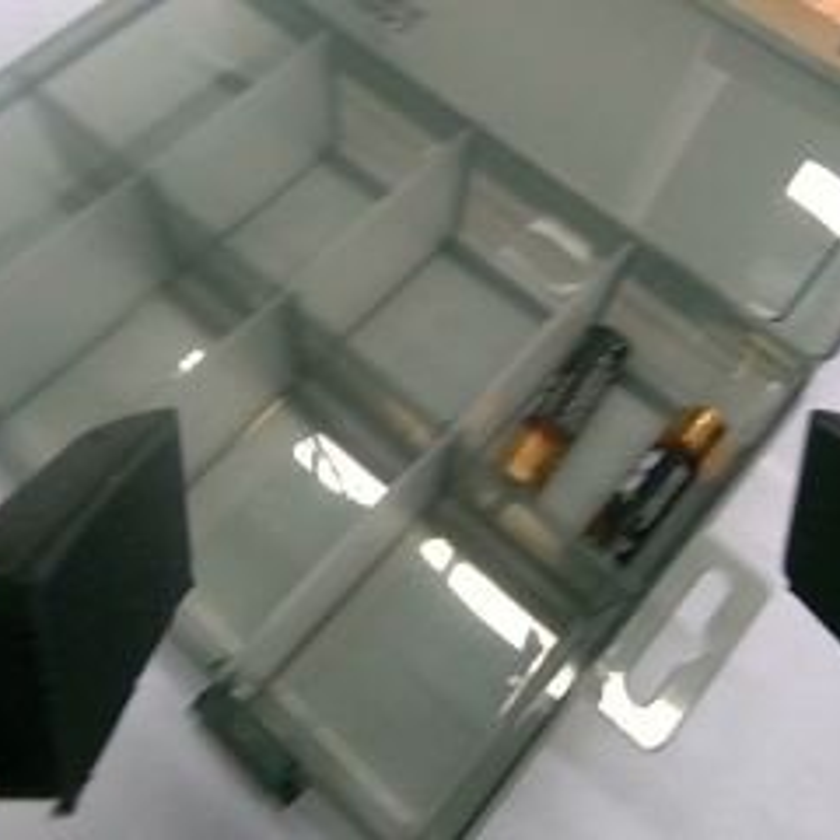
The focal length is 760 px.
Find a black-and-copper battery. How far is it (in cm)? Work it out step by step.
Pixel: (656, 481)
Edges: (636, 462), (680, 496)
Span in pixels = √((680 - 636)² + (496 - 462)²) = 56 px
Physical span ≈ 1.3 cm
Distance from the camera = focal length · physical span / span in pixels = 760 · 1.3 / 56 = 17.6 cm
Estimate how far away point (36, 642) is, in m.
0.063
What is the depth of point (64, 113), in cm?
18.3
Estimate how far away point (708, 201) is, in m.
0.227
